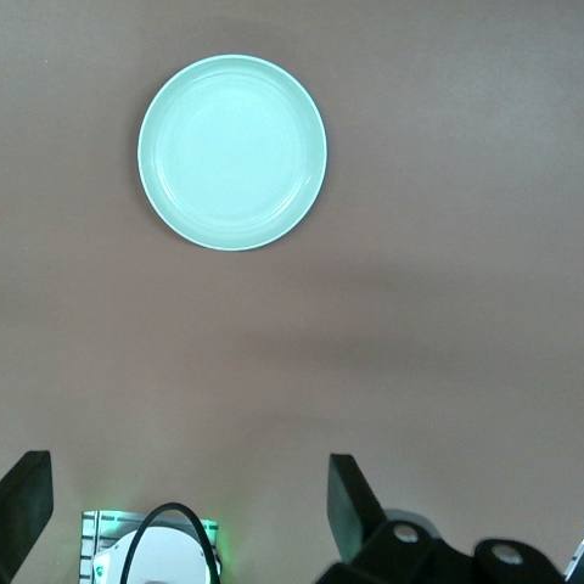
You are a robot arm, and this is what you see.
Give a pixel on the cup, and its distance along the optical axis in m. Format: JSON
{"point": null, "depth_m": null}
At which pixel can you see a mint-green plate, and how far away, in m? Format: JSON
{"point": [232, 152], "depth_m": 0.511}
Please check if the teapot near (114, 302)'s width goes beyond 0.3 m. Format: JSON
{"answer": null}
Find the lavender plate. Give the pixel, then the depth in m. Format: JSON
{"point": null, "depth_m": null}
